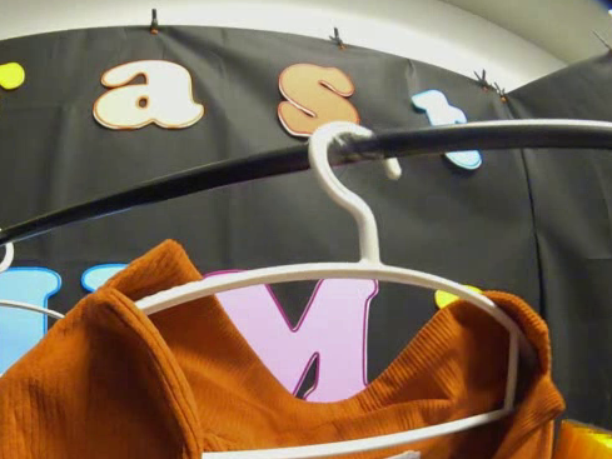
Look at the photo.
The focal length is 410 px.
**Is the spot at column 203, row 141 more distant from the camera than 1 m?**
no

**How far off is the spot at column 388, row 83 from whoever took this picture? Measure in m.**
The spot at column 388, row 83 sits about 0.990 m away.

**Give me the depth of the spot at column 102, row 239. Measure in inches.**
Approximately 24.9 in.

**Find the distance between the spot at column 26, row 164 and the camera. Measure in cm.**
Looks like 63.3 cm.

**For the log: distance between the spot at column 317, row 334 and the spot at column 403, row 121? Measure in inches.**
Just about 24.1 in.

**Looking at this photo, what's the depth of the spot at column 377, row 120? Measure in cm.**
Around 91.4 cm.

